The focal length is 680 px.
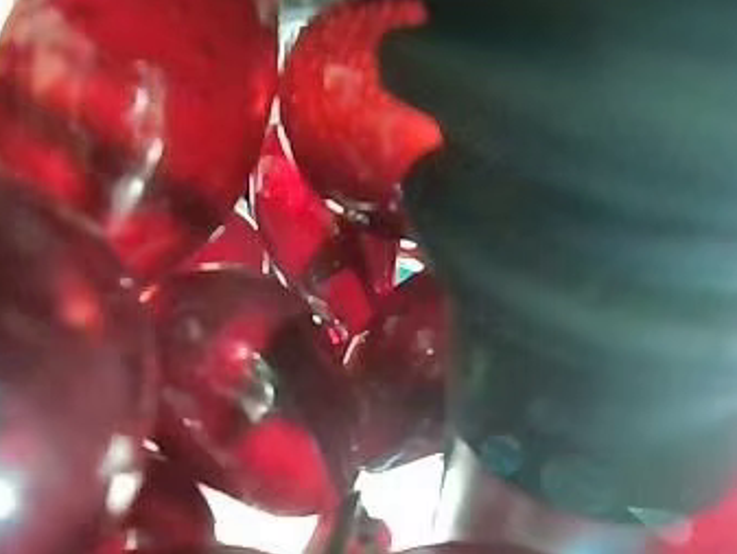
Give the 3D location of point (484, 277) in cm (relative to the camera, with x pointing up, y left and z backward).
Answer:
(0.0, -1.1, -6.9)

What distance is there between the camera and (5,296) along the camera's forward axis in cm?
5.8

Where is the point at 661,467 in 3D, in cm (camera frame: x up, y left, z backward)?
(-2.0, -3.0, -7.2)

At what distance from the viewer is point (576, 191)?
0.06m

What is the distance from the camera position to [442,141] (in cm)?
7.1

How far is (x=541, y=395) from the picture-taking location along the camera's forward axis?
0.07 meters

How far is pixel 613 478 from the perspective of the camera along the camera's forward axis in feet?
0.24

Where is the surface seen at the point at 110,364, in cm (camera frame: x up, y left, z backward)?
(-0.8, 2.5, -6.4)

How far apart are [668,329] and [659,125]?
0.02 meters

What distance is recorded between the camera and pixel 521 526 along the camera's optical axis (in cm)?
7.6

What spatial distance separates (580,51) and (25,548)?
59mm

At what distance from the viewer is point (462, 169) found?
6.9 cm

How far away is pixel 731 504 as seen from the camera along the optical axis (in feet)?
0.25

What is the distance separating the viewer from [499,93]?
0.06 meters
